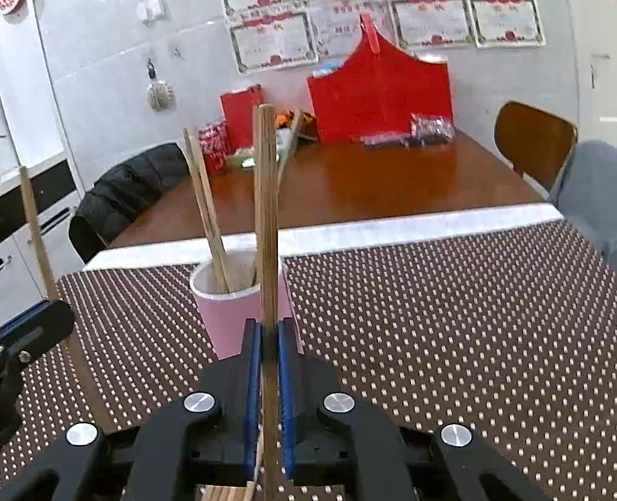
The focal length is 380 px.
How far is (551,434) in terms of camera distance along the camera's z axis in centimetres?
22.5

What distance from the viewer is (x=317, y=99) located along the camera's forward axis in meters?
1.05

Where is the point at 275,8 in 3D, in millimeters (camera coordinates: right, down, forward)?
(-90, -799, 1062)

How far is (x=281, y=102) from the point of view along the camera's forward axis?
1.22 meters

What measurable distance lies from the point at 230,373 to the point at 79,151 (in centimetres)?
166.5

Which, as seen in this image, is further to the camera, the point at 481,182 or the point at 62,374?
the point at 481,182

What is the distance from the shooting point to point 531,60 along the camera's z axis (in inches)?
41.14

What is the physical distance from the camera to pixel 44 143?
1333 millimetres

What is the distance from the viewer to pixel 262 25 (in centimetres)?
109.6

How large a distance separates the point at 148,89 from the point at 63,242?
725 mm

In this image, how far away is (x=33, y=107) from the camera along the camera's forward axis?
1.25m

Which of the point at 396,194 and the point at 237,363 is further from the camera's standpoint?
the point at 396,194

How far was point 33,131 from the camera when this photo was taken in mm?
1306

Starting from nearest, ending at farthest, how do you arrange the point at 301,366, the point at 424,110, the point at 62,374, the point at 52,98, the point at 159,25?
the point at 301,366, the point at 62,374, the point at 424,110, the point at 159,25, the point at 52,98

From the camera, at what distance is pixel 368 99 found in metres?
1.01

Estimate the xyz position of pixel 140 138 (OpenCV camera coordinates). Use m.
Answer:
(-0.649, -0.438, 1.327)

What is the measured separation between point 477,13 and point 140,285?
4.184 feet

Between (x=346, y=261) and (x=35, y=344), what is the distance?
16.13 inches

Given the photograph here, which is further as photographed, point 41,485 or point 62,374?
point 62,374

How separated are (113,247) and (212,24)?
88.2cm

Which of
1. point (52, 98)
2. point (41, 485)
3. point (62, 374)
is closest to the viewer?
point (41, 485)

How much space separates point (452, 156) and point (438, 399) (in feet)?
2.20

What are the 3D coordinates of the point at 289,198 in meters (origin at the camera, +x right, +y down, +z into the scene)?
(-0.037, -0.104, 0.748)
